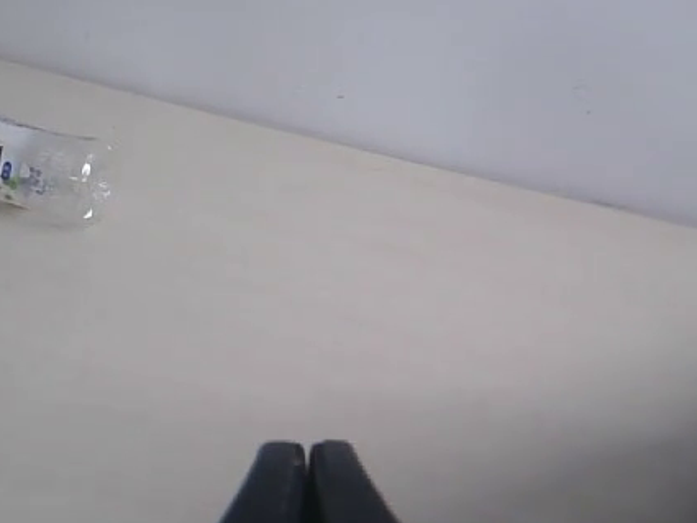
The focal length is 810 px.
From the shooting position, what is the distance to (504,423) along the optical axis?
0.518 metres

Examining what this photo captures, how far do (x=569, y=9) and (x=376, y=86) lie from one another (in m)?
0.170

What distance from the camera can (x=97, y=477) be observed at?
439 millimetres

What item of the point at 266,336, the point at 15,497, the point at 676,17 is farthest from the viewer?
the point at 676,17

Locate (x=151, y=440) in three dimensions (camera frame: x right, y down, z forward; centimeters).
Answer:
(-11.5, 10.4, 46.4)

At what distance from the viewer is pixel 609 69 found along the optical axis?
2.199 ft

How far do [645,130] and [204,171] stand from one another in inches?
14.64

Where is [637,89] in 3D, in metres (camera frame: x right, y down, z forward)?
(0.233, -0.139, 0.676)

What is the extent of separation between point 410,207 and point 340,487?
23.72 inches

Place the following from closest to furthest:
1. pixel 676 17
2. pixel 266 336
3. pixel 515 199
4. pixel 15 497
1. pixel 15 497
2. pixel 266 336
3. pixel 676 17
4. pixel 515 199

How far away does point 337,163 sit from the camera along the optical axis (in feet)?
2.408

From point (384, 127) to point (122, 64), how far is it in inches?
10.20

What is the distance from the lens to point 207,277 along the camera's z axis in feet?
1.914

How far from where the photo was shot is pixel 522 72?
68.6cm

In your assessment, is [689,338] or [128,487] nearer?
[128,487]

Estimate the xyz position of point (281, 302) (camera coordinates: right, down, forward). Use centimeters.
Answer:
(-4.8, 2.9, 57.4)

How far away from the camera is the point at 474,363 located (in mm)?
557

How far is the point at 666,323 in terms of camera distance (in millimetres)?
623

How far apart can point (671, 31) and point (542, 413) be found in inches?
12.60

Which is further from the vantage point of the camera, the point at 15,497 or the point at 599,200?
the point at 599,200

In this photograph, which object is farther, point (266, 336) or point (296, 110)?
point (296, 110)

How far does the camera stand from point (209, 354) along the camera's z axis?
0.523 meters

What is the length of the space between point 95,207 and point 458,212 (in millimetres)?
300
